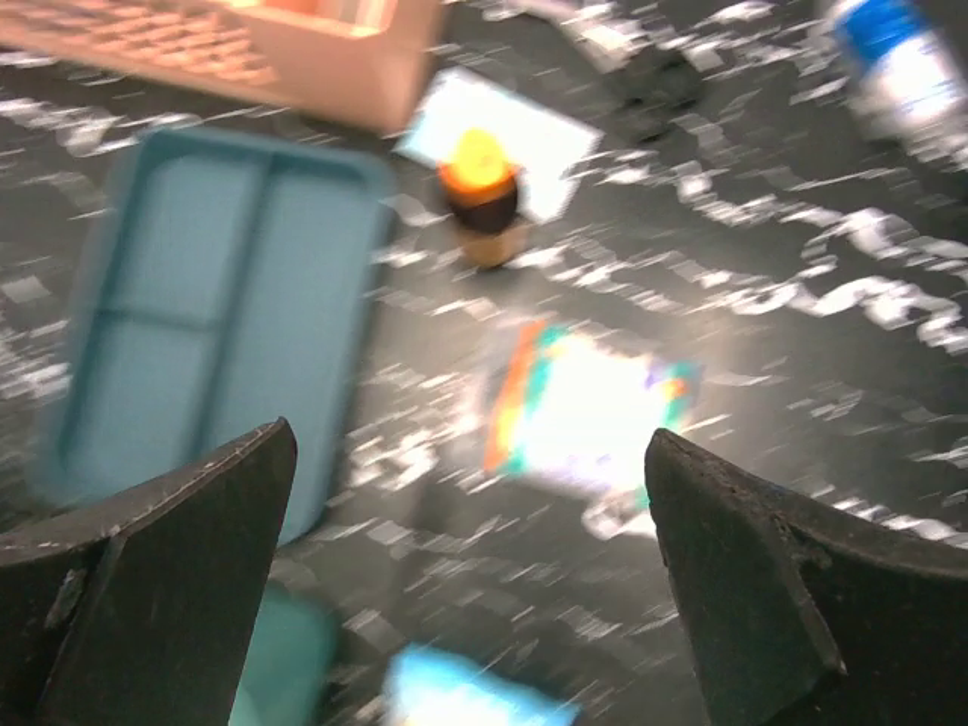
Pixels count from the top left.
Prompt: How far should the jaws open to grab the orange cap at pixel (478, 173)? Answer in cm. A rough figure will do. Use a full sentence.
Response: Measured across, the orange cap at pixel (478, 173) comes to 3 cm.

